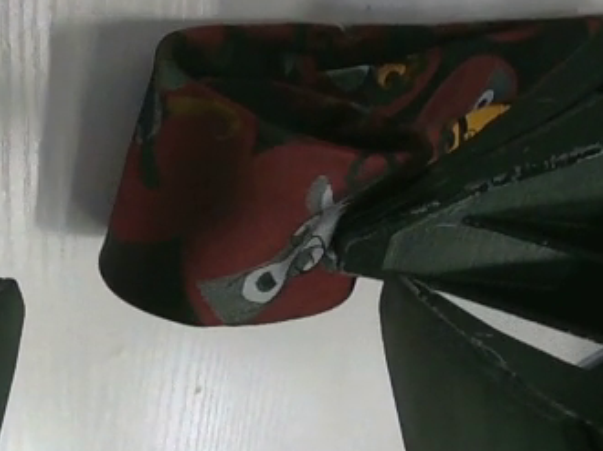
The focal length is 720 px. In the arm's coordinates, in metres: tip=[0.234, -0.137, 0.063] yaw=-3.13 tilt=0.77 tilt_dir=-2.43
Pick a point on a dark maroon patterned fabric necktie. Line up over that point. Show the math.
Dark maroon patterned fabric necktie: pixel (267, 123)
Where the gripper would land: (68, 200)
Gap right in the image ≈ 0.034 m
Gap up in the image ≈ 0.026 m
Image right, in the arm's axes = (cos(yaw), sin(yaw)) = (cos(-3.13), sin(-3.13)) = (-1.000, -0.012)
Image up, in the arm's axes = (-sin(yaw), cos(yaw)) = (0.012, -1.000)
Move = gap right · image right + gap up · image up = 0.034 · (-1.000, -0.012) + 0.026 · (0.012, -1.000) = (-0.034, -0.026) m
Target = tip + move = (0.234, -0.137) + (-0.034, -0.026) = (0.200, -0.163) m
Length of the move = √((-0.034)² + (-0.026)²) = 0.043 m
Already lined up (within 0.02 m)? 0.043 ≥ 0.02, so no
